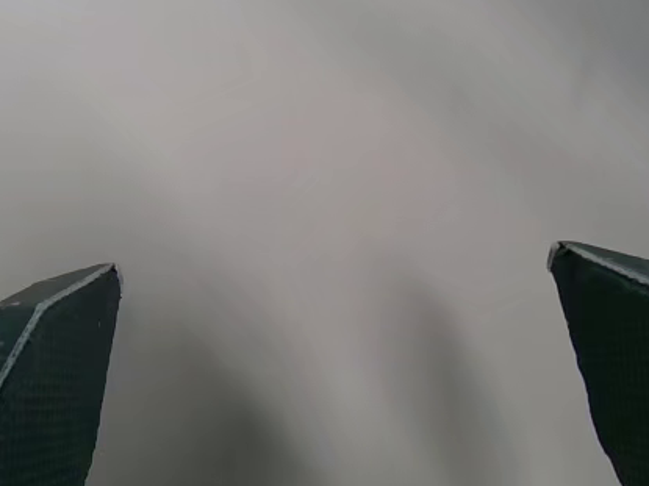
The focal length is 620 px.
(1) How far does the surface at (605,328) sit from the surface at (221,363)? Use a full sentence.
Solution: distance from the surface at (221,363) to the surface at (605,328) is roughly 6.4 centimetres
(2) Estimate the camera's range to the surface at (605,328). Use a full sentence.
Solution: The surface at (605,328) is at a depth of 8.6 centimetres.
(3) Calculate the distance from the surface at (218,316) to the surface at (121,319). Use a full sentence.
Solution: distance from the surface at (218,316) to the surface at (121,319) is roughly 1.8 centimetres
